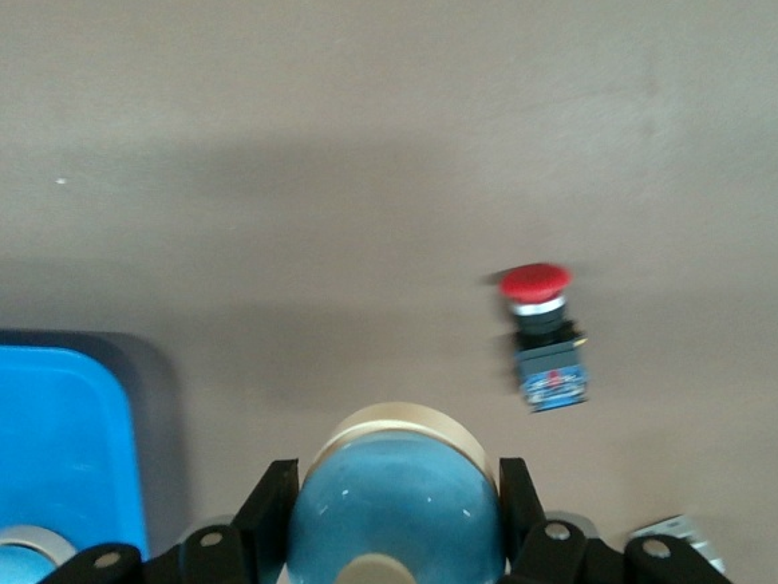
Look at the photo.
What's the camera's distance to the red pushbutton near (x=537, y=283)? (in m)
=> Maybe 0.277 m.
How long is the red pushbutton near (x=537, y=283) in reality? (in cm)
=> Roughly 3.6 cm at its longest.
